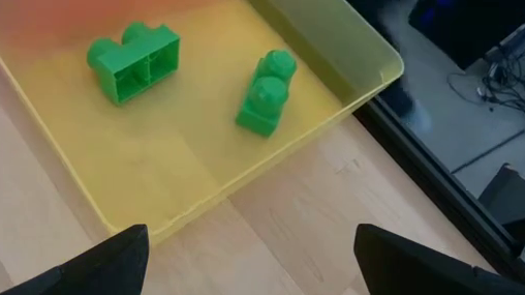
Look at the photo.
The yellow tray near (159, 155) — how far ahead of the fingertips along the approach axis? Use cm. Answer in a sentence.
Along the gripper's pointing direction, the yellow tray near (159, 155) lies ahead of the fingertips by 13.8cm.
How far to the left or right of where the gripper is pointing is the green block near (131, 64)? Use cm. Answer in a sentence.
The lateral move that lines the hand up with the green block near (131, 64) is 7.3cm left.
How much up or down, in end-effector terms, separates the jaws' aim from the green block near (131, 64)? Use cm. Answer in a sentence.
The up/down move of the end effector in its own frame that lines it up with the green block near (131, 64) is 4.9cm up.
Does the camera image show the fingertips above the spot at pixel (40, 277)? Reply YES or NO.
YES.
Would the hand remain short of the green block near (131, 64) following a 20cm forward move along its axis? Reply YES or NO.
NO.
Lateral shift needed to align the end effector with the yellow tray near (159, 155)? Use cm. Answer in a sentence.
Seen from the wrist camera, the yellow tray near (159, 155) is offset from the fingertips by 5.4cm left.
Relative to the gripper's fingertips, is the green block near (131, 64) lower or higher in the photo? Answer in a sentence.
In the photo, the green block near (131, 64) appears higher than the gripper's fingertips.
